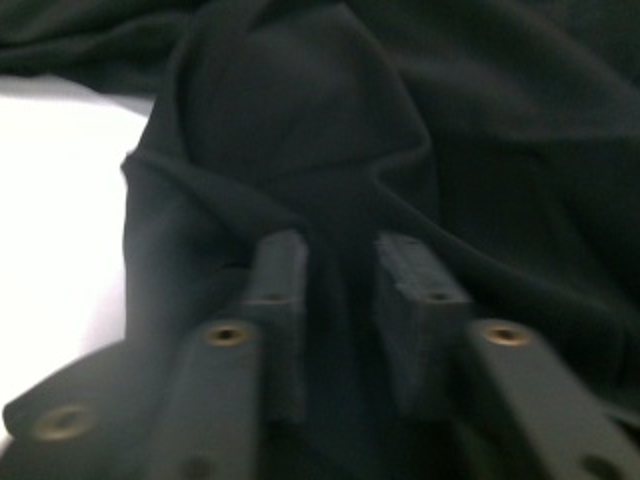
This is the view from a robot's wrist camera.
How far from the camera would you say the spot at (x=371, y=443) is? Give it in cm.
8.8 centimetres
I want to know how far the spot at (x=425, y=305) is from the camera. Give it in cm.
7.3 centimetres
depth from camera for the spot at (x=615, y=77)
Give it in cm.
13.4 centimetres
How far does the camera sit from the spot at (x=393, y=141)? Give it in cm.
12.9 centimetres
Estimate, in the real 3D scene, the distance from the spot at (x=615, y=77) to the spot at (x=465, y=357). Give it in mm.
115 millimetres
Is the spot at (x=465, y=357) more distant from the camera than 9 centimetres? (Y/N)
N
